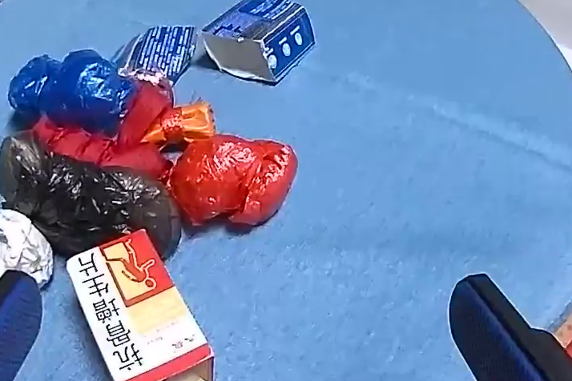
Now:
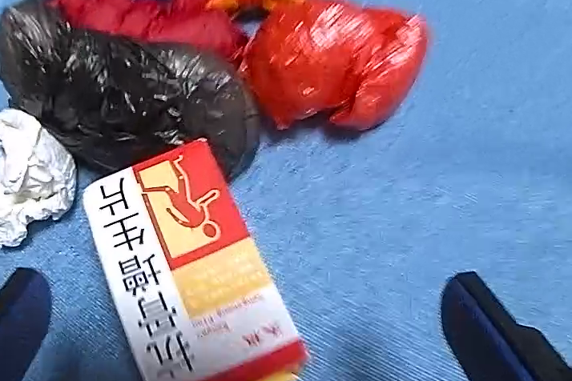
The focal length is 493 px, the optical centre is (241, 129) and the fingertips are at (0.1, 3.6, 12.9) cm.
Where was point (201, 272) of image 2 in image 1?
[145, 307]
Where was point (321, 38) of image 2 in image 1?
[220, 163]
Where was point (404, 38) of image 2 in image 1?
[279, 161]
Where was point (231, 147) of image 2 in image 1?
[162, 238]
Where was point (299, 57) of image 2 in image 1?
[205, 177]
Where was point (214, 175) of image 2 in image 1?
[151, 252]
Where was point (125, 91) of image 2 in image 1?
[93, 198]
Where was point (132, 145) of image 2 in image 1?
[96, 234]
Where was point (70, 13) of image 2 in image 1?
[44, 142]
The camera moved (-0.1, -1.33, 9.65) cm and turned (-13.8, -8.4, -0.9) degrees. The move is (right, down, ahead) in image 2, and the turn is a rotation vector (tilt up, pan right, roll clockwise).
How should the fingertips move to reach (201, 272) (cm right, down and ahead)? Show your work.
Same point in image 1: (145, 307)
Lens distortion: too large to triangulate
Depth ≈ 13.9 cm
Right of the camera ≈ -1.1 cm
Down from the camera ≈ 4.2 cm
From the fingertips = (right, down, depth) - fingertips = (-1.1, 4.2, 13.9) - (0.1, 3.6, 12.9) = (-1.2, 0.6, 1.0) cm
If I closed now, would that point be between the fingertips? maybe
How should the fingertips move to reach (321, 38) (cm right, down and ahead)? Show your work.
Same point in image 1: (220, 163)
Lens distortion: small
Corrected for the turn = (220, 163) rotated by (13.8, 8.4, 0.9) degrees = (293, 43)
Disparity in x = 293 - 321 = -28 px
Pixels from centre = 293 - 241 = 52 px
Depth = (focal length × move right - pixels from centre × move ahead) / disparity = (493 × (-0.1) - 52 × 9.65) / (-28) = (-49.3 - 501.8) / (-28) = -551.1 / (-28) = 19.7 cm
Right of the camera = (x - centre x) × depth / focal length = (321 - 241) × 19.7 / 493 = 3.2 cm
Down from the camera = (y - centre y) × depth / focal length = (38 - 129) × 19.7 / 493 = -3.6 cm
From the fingertips = (right, down, depth) - fingertips = (3.2, -3.6, 19.7) - (0.1, 3.6, 12.9) = (3.1, -7.2, 6.8) cm
If I closed now, would that point be between the fingertips? no
